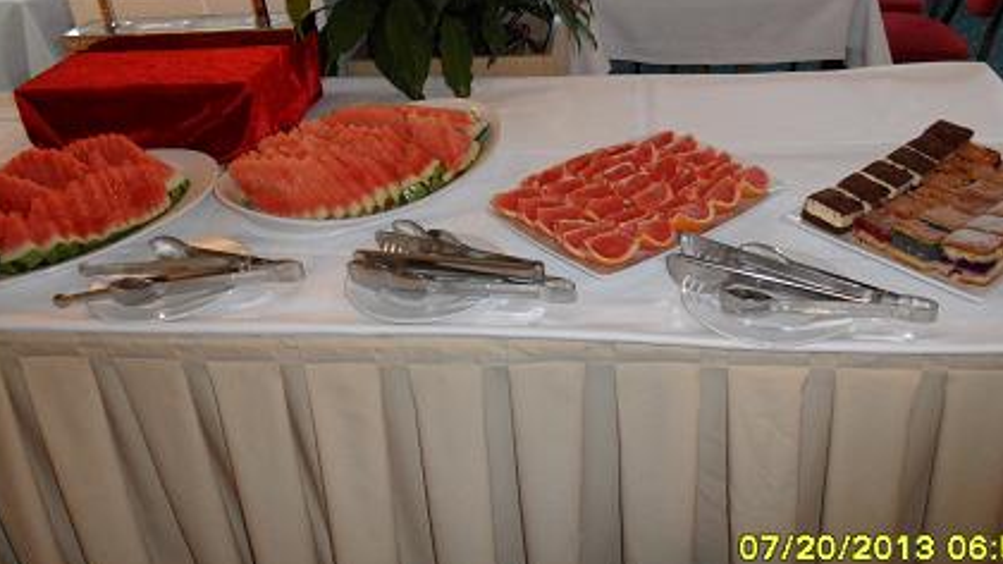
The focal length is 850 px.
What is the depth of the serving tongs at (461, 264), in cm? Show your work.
Endpoints: (353, 260), (546, 274)
True size ≈ 26.5 cm
Apparent size = sqrt((546 - 353)^2 + (274 - 260)^2) = 194 px
Depth = focal length * true size / apparent size = 850 * 26.5 / 194 = 116.1 cm
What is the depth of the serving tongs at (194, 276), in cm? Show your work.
Endpoints: (53, 302), (299, 261)
True size ≈ 35.3 cm
Apparent size = sqrt((299 - 53)^2 + (302 - 261)^2) = 249 px
Depth = focal length * true size / apparent size = 850 * 35.3 / 249 = 120.5 cm
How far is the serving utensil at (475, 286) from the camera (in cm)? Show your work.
Endpoints: (347, 277), (577, 296)
True size ≈ 28.8 cm
Apparent size = sqrt((577 - 347)^2 + (296 - 277)^2) = 231 px
Depth = focal length * true size / apparent size = 850 * 28.8 / 231 = 106.0 cm
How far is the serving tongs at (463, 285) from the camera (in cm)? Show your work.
Endpoints: (348, 278), (576, 296)
True size ≈ 28.6 cm
Apparent size = sqrt((576 - 348)^2 + (296 - 278)^2) = 229 px
Depth = focal length * true size / apparent size = 850 * 28.6 / 229 = 106.2 cm
